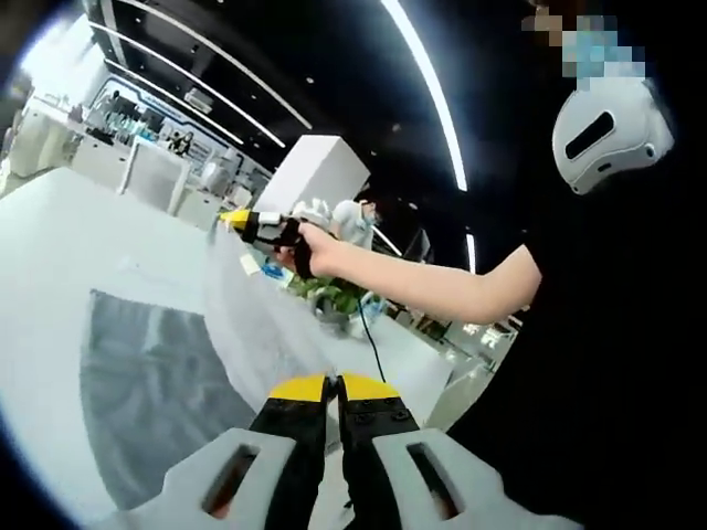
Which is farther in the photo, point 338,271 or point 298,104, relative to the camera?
point 298,104

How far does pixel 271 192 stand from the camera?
377.3 cm

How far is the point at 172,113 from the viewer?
393.6cm

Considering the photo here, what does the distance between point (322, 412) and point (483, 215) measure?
3842 mm

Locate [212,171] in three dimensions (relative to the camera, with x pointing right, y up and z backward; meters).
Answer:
(-1.990, 1.477, -2.974)

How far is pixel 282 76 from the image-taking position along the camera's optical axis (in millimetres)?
2439

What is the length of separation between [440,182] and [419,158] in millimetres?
511

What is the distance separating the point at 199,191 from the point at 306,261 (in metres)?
2.554

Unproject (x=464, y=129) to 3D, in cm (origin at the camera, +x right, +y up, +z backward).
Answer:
(127.0, 144.0, -188.0)

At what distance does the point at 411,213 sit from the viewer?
4.639 metres

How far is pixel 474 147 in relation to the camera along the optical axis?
201.4 centimetres

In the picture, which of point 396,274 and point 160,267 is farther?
point 160,267

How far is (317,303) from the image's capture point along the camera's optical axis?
894mm

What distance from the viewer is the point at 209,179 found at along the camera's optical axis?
291.8 cm

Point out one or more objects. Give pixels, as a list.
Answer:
- white table (66,243)
- grey towel (155,387)

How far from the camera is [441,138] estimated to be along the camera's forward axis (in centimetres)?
228.4

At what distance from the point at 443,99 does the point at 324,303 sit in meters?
1.836

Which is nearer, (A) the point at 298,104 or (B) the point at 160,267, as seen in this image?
(B) the point at 160,267
